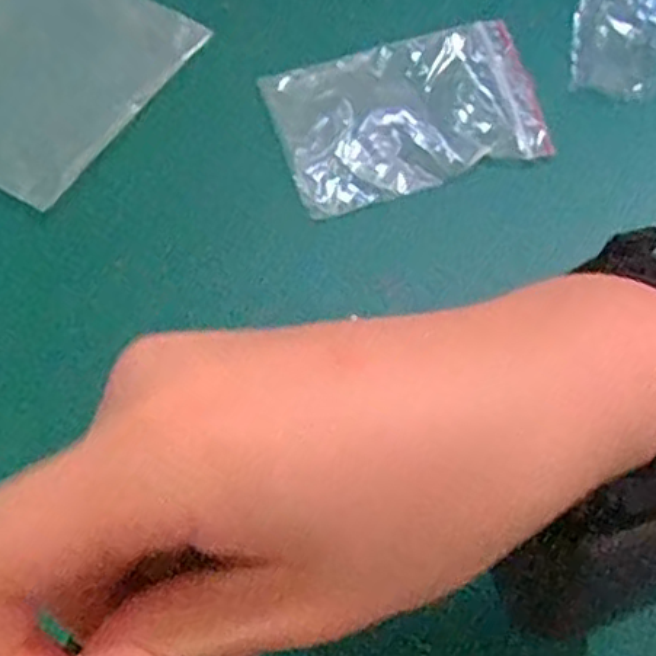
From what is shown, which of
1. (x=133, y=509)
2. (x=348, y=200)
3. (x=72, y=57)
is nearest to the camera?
(x=133, y=509)

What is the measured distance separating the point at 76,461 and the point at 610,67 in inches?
12.57

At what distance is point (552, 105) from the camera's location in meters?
0.385

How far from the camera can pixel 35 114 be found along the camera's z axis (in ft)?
1.324

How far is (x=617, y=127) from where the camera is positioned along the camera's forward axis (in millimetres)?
383

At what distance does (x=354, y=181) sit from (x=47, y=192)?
12.9cm

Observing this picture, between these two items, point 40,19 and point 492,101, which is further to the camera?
point 40,19

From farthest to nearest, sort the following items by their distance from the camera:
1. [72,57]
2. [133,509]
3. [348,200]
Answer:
[72,57] > [348,200] > [133,509]

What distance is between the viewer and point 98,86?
40.5 centimetres

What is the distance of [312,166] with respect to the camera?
38.3cm

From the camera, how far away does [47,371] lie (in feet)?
1.216

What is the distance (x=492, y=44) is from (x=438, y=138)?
0.187 ft

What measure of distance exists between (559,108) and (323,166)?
0.360ft

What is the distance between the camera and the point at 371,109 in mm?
388

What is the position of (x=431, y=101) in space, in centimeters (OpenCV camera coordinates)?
(4.8, -10.2, 39.2)

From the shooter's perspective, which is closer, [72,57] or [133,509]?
[133,509]

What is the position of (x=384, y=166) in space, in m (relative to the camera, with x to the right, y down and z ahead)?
(0.026, -0.070, 0.378)

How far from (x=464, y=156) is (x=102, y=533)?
267 mm

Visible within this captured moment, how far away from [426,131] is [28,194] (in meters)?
0.173

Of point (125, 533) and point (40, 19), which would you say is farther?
point (40, 19)

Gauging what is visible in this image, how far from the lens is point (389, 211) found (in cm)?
37.3

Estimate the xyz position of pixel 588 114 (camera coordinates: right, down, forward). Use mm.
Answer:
(118, -96, 382)

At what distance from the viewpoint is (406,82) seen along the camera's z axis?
15.48 inches
